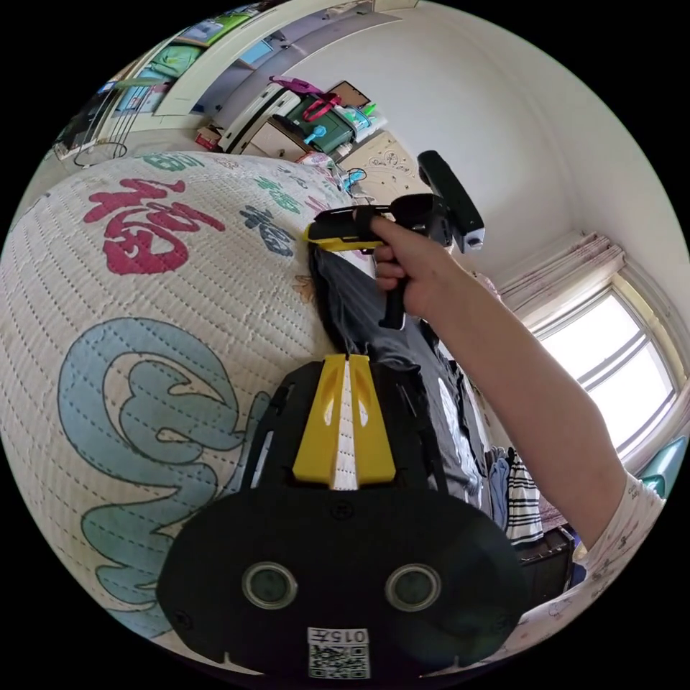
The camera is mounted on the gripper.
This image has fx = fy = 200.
Which is closest to the camera between pixel (522,270) and pixel (507,484)?

pixel (507,484)

Tell me the distance from the camera to pixel (510,479). I need it in feet.

2 feet

Farther one, pixel (510,291) or pixel (468,425)?

pixel (510,291)

Pixel (510,479) and pixel (522,270): distance (feet)?

9 feet

Give me the depth of pixel (397,177). I need it in feet.

5 feet

Check: pixel (488,257) nearer than 4.8 feet to camera?

nope

